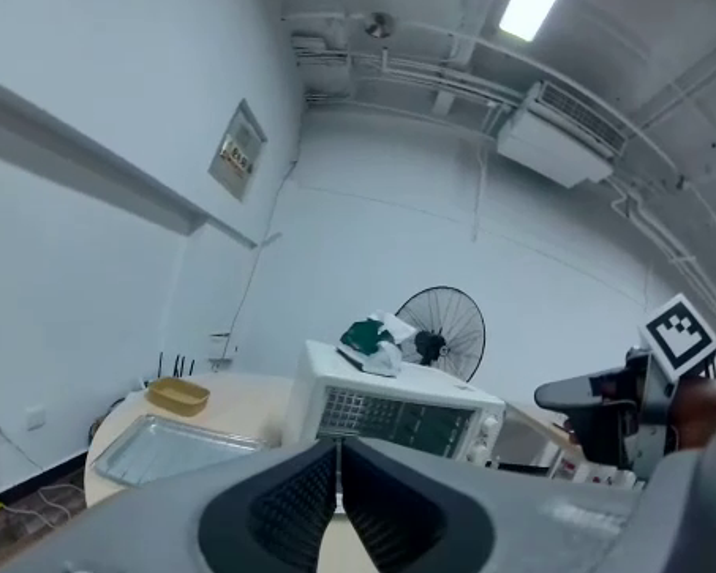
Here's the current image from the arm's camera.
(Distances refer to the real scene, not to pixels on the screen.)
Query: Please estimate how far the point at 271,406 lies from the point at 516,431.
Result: around 2.227 meters
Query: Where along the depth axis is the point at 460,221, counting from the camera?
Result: around 2.047 meters
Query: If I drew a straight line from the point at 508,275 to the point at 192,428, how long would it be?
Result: around 2.374 meters
